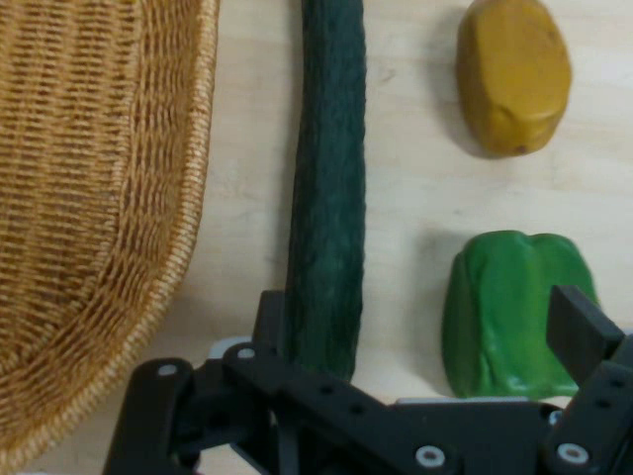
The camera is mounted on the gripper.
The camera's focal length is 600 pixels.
If I'm looking through this camera, how far away is the green pepper at pixel (x=514, y=312), in centimetres? Format: JSON Answer: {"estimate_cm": 24.9}
depth of the cucumber at pixel (x=326, y=228)
(Unit: centimetres) Format: JSON Answer: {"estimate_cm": 27.1}
What's the range from the camera to the spot at pixel (x=220, y=156), in centimetres? Format: JSON Answer: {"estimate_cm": 31.1}
What is the depth value of the spot at pixel (x=281, y=255), in centimetres? Format: JSON Answer: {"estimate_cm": 30.1}
I need to know which is nearer the camera, the spot at pixel (x=529, y=264) or the spot at pixel (x=497, y=216). Format: JSON Answer: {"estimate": "spot at pixel (x=529, y=264)"}
